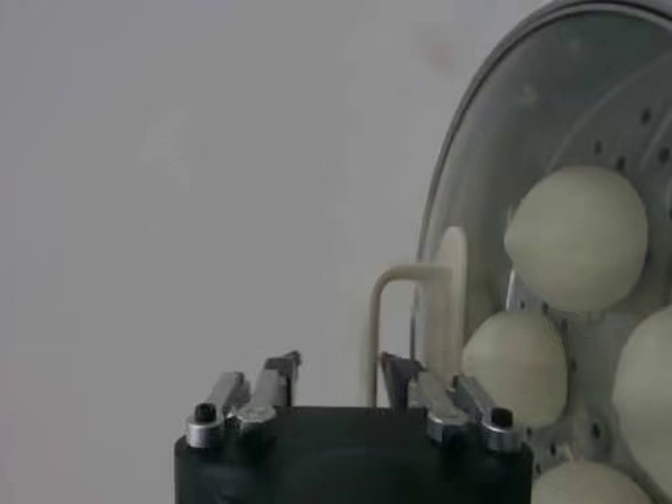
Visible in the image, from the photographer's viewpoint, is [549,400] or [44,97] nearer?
[549,400]

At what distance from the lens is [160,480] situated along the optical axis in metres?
0.47

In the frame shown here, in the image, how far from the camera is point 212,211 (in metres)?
0.52

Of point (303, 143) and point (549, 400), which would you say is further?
point (303, 143)

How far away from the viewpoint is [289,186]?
1.744 ft

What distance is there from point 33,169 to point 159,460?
0.36 meters

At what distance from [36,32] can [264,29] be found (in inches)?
10.82

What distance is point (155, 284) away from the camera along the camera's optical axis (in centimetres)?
50.5

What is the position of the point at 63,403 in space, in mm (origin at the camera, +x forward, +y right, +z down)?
(481, -300, 166)

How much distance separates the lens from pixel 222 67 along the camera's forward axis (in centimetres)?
54.6

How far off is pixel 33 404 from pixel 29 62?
0.40 metres

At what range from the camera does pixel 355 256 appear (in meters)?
0.52

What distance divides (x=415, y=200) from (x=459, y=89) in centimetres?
14.9

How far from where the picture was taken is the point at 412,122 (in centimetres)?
55.1

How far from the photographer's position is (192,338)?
19.59 inches

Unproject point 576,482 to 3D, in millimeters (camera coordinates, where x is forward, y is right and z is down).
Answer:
(215, 114, 109)

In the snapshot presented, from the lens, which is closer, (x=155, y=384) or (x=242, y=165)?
(x=155, y=384)
